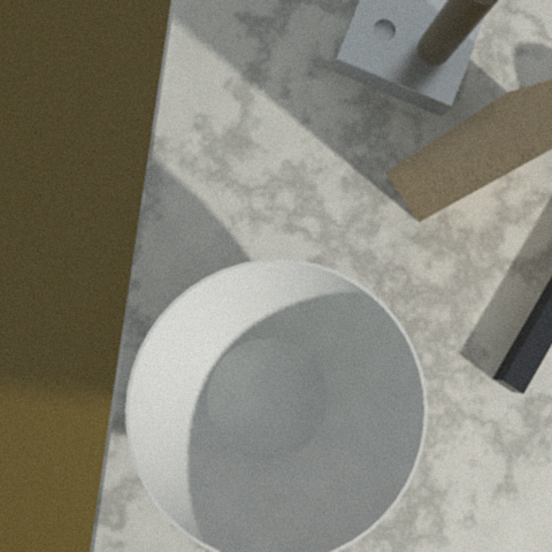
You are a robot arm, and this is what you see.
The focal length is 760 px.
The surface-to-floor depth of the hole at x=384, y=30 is 5 mm.
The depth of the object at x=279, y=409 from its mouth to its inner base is 57 mm.
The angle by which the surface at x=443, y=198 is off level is 90 deg.
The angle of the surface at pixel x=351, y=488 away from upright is 29 deg.
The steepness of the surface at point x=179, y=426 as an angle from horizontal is 55 deg.
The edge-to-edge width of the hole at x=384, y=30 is 11 mm.
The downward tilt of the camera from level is 83 deg.
